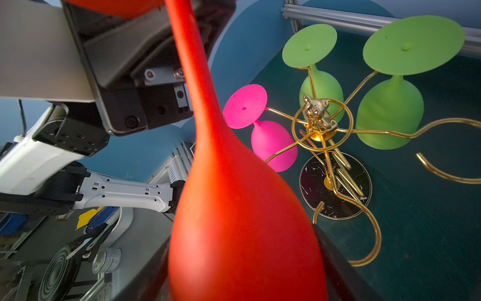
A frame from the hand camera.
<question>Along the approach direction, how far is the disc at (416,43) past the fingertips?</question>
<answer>around 5.2 inches</answer>
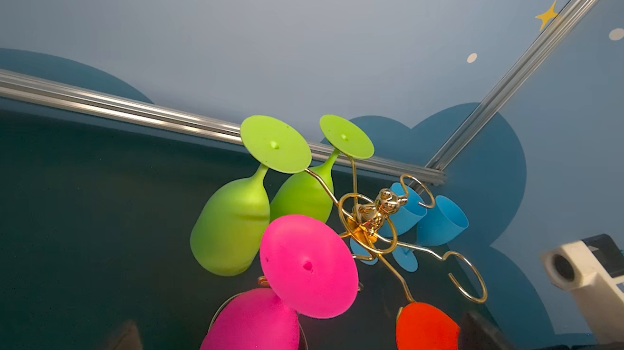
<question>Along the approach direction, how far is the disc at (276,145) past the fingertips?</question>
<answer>around 8.5 inches</answer>
